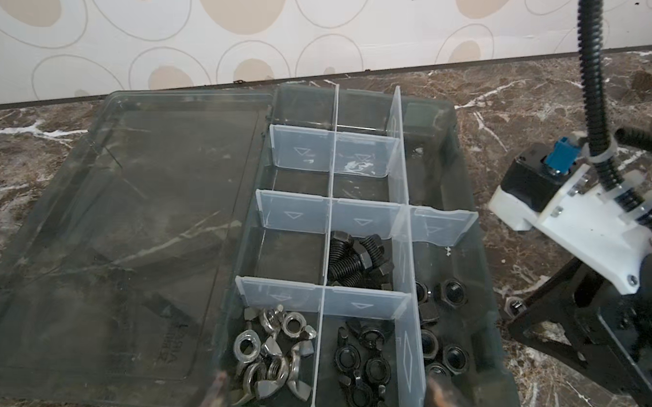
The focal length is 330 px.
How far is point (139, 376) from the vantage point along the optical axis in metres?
0.241

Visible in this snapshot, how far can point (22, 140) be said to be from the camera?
359 millimetres

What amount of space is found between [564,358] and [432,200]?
0.550 ft

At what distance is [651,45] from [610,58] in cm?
13.1

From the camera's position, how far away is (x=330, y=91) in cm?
35.9

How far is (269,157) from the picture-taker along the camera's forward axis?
0.329 m

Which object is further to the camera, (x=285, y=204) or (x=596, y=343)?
(x=285, y=204)

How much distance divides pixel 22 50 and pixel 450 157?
499mm

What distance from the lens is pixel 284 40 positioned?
1.466ft

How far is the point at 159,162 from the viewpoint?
0.353 metres

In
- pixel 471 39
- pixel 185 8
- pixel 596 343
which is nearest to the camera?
pixel 596 343

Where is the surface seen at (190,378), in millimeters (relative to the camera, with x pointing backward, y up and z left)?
(-243, -123, 101)

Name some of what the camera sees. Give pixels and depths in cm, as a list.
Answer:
- lid [105, 245]: 29.6 cm

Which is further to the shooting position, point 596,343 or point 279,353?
point 279,353

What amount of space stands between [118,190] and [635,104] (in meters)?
0.676

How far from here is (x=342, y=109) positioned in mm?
378

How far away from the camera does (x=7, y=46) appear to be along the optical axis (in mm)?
373

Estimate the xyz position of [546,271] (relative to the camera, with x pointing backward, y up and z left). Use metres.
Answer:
(-0.311, -0.061, -0.211)
